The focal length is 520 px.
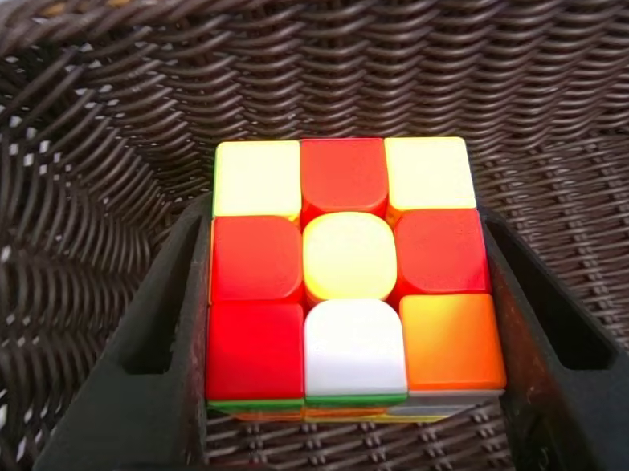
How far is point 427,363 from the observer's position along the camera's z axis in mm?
104

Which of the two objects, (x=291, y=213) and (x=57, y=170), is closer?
(x=291, y=213)

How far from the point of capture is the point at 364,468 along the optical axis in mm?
195

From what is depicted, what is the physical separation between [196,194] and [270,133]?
0.045 m

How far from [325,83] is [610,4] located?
91 millimetres

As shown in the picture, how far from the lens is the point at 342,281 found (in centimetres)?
11.1

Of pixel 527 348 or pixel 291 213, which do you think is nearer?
pixel 527 348

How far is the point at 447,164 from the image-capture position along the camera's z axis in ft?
0.405

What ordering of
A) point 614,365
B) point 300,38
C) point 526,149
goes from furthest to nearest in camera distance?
point 526,149
point 300,38
point 614,365

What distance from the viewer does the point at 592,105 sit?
217 millimetres

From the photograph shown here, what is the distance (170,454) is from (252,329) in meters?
0.038

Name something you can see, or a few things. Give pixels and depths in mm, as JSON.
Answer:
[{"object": "cube", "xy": [348, 271], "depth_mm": 112}]

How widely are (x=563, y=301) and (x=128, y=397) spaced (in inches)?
3.15

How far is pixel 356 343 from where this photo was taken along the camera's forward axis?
4.12 inches

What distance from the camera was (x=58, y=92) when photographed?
14.0cm

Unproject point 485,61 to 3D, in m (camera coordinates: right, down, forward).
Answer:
(0.057, -0.059, 0.175)

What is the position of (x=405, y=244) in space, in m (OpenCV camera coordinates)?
(0.020, 0.002, 0.114)

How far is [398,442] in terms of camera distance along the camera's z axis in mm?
198
